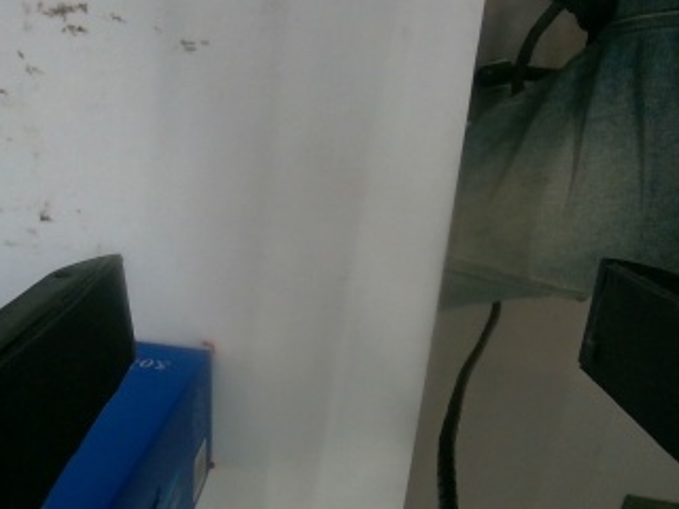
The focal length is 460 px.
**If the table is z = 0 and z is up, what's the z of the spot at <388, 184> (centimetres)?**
0.0

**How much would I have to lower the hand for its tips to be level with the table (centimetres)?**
17.4

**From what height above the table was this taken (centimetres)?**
28.3

